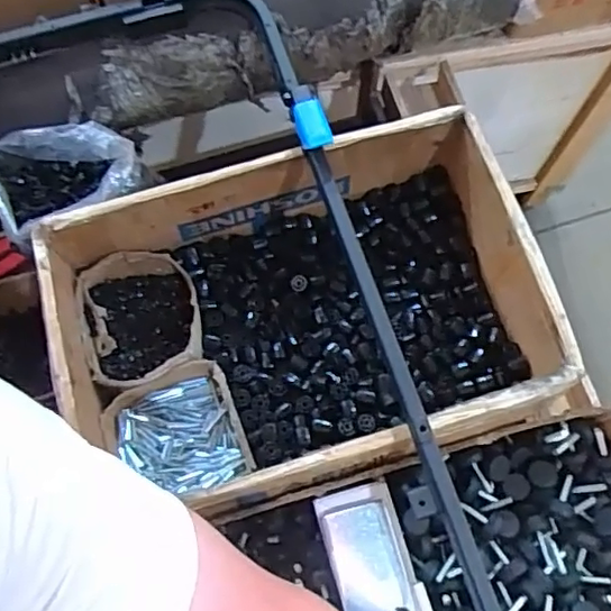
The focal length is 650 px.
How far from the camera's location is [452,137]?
77.1 cm

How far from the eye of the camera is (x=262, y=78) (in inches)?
31.91

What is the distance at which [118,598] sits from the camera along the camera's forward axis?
0.955ft

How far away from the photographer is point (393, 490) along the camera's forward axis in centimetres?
74.0

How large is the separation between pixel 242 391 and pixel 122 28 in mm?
455

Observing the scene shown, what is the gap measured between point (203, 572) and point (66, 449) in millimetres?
103

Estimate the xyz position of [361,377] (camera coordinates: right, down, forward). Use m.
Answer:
(0.068, 0.088, 0.792)

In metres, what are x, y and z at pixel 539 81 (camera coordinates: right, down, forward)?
(0.427, -0.408, 1.182)

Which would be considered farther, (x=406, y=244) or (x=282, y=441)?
(x=406, y=244)

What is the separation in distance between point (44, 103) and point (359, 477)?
0.574m

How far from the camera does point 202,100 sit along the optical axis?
0.825 meters

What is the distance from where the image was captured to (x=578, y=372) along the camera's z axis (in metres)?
0.662

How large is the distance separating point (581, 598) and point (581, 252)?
1119 millimetres

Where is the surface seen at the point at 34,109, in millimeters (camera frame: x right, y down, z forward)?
(-326, -236, 785)

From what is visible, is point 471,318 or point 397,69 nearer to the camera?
point 471,318

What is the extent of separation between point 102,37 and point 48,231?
0.810 ft

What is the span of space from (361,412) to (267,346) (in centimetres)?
15.8

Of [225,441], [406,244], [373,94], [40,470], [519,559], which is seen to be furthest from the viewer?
[373,94]

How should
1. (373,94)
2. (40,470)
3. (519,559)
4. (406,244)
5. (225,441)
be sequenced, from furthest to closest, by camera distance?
(373,94), (406,244), (225,441), (519,559), (40,470)

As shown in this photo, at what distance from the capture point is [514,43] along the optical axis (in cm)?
104.7

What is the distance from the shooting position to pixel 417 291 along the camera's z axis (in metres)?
0.855

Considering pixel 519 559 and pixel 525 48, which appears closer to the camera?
pixel 519 559

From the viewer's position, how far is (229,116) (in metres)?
1.104
